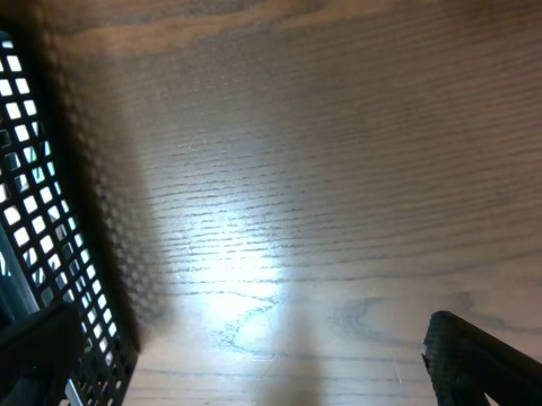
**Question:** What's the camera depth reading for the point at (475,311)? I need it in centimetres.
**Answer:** 25.8 cm.

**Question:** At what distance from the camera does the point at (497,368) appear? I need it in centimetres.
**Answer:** 7.0 cm.

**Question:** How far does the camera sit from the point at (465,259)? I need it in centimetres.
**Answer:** 24.4 cm.

